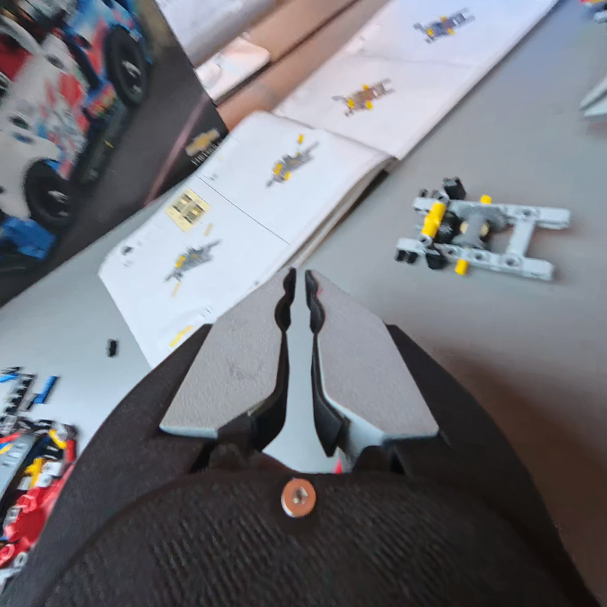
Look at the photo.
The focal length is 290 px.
Give me the depth of the point at [116, 94].
=> It's roughly 265 mm from the lens.
Tell me if the point at [564, 323] is farther away than the point at [99, 287]. (Y/N)
=> N
Is the point at [548, 427] in excess of 220 mm from the lens? (Y/N)
=> N
How far is the point at [467, 42] from where the picture was taken?
=> Around 286 mm.
ok so the point at [95, 349] and the point at [335, 268], which one is further away from the camera in this shot
=> The point at [95, 349] lies farther out.
What's the 3D distance the point at [548, 427] to the point at [335, 268]?
=> The distance is about 150 mm.
